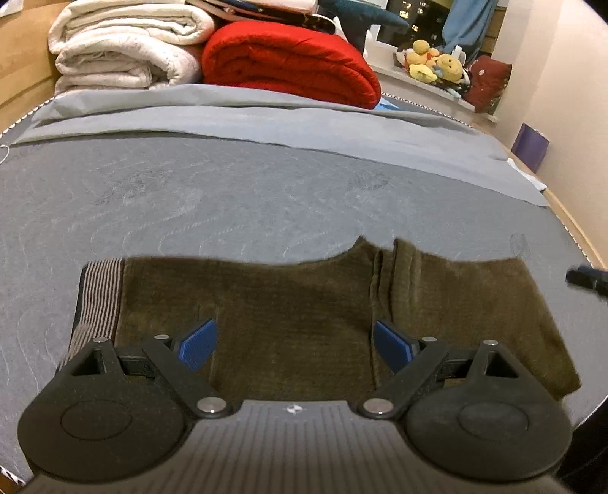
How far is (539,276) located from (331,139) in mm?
613

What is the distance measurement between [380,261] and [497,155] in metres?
1.202

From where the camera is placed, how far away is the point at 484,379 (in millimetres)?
64

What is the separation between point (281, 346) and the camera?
0.248 meters

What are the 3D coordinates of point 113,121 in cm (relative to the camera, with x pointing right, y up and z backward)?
(-47.8, 36.3, -58.2)

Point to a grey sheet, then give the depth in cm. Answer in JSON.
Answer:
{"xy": [266, 118], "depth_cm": 68.1}

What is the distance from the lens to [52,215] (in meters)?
0.343

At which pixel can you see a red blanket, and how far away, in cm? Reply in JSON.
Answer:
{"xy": [293, 65], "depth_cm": 75.1}

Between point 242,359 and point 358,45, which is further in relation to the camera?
point 358,45

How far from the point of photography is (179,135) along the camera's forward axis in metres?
0.569

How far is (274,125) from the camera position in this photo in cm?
66.4

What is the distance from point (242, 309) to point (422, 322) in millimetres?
189

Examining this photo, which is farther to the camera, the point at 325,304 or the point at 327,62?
the point at 327,62

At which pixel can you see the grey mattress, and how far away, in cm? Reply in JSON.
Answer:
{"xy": [228, 205], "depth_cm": 42.9}

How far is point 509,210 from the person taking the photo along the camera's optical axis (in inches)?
26.62

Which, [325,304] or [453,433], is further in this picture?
[325,304]

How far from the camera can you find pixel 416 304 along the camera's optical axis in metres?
0.295

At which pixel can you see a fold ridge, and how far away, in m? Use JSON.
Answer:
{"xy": [384, 281], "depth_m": 0.311}

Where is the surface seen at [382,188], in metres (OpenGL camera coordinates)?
(0.179, 0.145, -0.561)

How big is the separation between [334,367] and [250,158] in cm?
43.6

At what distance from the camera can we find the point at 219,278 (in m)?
0.268
